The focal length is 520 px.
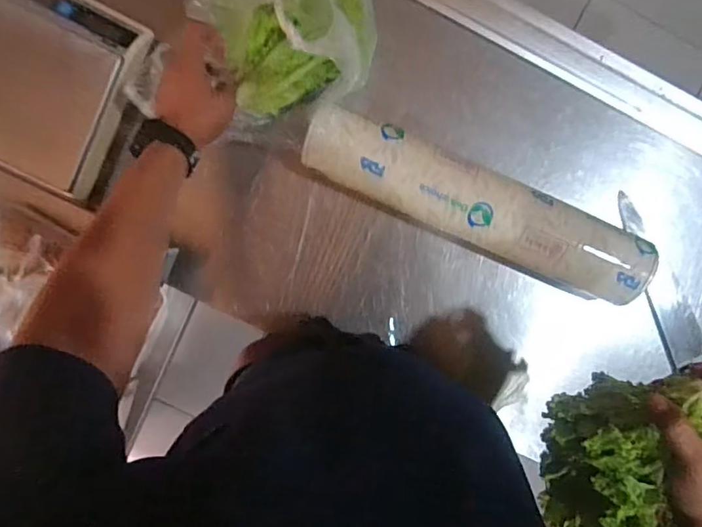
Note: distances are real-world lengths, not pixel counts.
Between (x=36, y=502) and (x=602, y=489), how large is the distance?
450mm

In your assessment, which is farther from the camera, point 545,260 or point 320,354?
point 545,260

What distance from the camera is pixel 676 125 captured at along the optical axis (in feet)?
2.29

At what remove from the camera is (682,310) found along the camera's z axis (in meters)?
0.70

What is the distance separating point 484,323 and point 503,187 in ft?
0.64

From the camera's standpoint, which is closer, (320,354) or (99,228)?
(99,228)

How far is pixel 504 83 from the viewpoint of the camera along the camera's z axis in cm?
71.0

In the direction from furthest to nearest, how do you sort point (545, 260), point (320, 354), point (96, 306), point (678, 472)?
point (545, 260), point (320, 354), point (96, 306), point (678, 472)

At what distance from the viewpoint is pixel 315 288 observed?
0.74m

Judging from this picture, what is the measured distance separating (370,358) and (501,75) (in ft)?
1.39

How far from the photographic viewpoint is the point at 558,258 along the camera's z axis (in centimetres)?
64.0

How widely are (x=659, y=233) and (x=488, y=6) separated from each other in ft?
1.25

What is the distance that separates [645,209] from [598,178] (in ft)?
0.26

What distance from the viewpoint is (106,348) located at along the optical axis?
1.460 ft

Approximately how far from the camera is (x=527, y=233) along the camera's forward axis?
64.1 cm

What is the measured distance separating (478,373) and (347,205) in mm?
301

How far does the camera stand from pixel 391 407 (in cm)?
53.5

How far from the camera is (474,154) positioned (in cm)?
73.4

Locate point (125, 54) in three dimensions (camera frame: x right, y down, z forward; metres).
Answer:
(-0.276, -0.253, 0.689)

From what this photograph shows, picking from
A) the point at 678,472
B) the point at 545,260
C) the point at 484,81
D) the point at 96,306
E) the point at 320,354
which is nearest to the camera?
the point at 678,472

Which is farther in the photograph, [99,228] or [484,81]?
[484,81]

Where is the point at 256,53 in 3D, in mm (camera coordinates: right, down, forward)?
(-114, -255, 683)

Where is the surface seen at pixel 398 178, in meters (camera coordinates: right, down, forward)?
(0.059, -0.099, 0.642)
